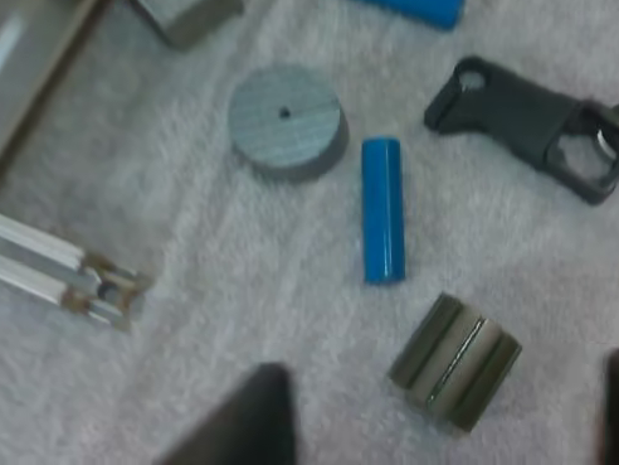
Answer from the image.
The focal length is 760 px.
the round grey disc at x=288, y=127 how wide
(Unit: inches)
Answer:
2.0 in
